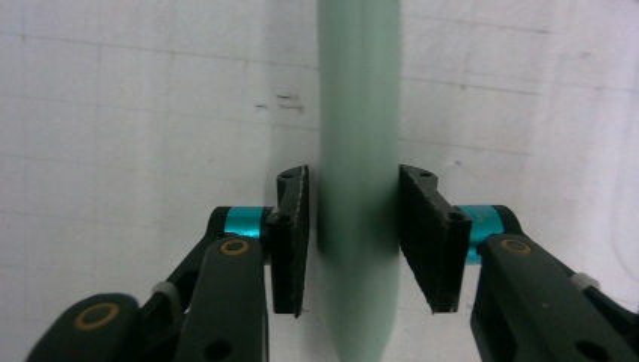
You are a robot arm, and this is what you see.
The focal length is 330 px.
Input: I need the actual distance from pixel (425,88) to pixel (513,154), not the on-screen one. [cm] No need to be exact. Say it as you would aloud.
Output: four centimetres
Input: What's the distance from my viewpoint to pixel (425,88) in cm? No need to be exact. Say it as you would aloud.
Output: eleven centimetres
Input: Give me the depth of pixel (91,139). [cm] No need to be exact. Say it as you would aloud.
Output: eleven centimetres
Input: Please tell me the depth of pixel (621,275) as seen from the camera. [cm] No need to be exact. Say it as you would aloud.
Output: eleven centimetres
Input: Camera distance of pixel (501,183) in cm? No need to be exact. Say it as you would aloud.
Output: eleven centimetres
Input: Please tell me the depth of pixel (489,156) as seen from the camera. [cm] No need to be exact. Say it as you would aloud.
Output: eleven centimetres
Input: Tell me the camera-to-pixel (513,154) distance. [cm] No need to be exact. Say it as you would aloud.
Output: eleven centimetres
